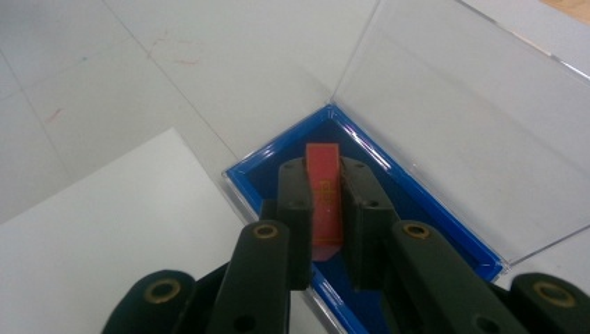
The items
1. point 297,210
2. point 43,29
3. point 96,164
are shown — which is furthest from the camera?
point 43,29

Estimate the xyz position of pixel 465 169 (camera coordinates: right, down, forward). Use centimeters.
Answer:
(11.1, 0.2, 19.5)

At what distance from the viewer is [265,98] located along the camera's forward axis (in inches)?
8.79

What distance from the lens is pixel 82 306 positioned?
0.527 feet

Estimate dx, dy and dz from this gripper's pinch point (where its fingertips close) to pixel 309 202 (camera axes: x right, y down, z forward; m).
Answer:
(-0.005, 0.003, -0.032)

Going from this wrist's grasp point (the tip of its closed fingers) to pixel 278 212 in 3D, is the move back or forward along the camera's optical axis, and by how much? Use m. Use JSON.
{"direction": "back", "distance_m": 0.035}

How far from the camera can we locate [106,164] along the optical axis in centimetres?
20.0

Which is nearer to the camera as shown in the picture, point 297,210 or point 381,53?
point 297,210

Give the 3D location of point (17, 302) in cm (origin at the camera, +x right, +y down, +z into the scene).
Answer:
(-14.9, 7.3, 16.2)

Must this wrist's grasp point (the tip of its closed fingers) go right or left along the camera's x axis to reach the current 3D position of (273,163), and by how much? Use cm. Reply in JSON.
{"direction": "left", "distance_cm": 2.1}

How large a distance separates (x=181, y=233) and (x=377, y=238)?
0.445 ft

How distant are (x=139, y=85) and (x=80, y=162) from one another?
0.232 ft

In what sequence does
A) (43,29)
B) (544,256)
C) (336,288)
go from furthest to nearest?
(43,29)
(544,256)
(336,288)

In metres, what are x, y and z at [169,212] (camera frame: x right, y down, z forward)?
(-0.076, 0.028, 0.183)

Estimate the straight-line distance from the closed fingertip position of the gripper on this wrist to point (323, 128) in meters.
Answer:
0.085

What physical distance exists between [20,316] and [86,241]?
45 millimetres

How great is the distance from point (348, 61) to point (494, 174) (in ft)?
0.430

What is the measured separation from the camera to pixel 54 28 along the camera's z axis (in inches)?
10.30

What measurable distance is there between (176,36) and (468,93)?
0.238 m

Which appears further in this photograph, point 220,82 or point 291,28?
point 291,28

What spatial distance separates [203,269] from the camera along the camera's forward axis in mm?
168

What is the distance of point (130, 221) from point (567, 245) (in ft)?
0.838

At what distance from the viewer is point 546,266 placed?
16.7 cm

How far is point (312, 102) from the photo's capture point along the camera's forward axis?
0.725 ft

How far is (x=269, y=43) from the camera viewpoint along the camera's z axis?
0.250m

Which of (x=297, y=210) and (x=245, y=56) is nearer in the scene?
(x=297, y=210)

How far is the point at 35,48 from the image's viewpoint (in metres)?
0.251
